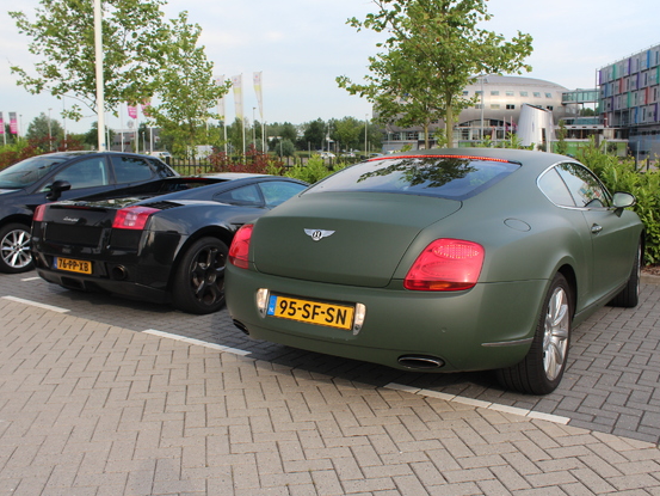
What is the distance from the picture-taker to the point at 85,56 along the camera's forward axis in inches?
704

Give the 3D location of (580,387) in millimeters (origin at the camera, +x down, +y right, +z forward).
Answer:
(880, 1581, 4002)

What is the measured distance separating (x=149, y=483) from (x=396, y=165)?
2641 mm

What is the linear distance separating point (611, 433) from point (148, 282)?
12.4 feet

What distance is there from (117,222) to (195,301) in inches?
38.0

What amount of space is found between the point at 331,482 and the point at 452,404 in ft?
3.87

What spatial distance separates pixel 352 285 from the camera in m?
3.44

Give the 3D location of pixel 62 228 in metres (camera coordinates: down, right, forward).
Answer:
(-0.18, -2.46, 5.88)

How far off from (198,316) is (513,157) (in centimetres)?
314

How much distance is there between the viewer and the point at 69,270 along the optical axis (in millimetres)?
5791

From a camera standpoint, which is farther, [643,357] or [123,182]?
[123,182]

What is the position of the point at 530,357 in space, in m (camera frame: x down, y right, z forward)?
(0.63, 1.14, 3.62)

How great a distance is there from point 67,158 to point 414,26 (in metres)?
7.25

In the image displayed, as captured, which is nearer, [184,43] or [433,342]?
[433,342]

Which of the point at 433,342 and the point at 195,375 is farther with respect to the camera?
the point at 195,375

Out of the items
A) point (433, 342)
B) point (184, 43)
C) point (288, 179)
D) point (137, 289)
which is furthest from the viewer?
point (184, 43)

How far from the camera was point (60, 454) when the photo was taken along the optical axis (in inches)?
121

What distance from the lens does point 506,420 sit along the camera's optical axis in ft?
11.5

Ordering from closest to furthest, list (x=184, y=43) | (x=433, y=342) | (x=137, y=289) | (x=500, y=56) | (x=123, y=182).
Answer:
1. (x=433, y=342)
2. (x=137, y=289)
3. (x=123, y=182)
4. (x=500, y=56)
5. (x=184, y=43)

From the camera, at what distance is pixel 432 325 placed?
3.22 m

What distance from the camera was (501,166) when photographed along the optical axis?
13.7ft

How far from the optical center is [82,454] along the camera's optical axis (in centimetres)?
307

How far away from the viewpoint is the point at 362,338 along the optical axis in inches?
133
